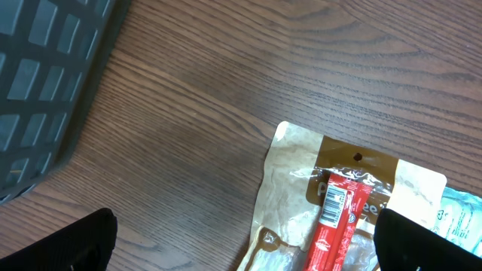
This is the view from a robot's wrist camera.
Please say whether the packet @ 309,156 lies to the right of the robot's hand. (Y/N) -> Y.
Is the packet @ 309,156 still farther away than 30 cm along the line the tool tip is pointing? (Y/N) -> N.
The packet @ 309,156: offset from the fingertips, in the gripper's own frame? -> Right by 6.5 cm, down by 4.9 cm and forward by 13.2 cm.
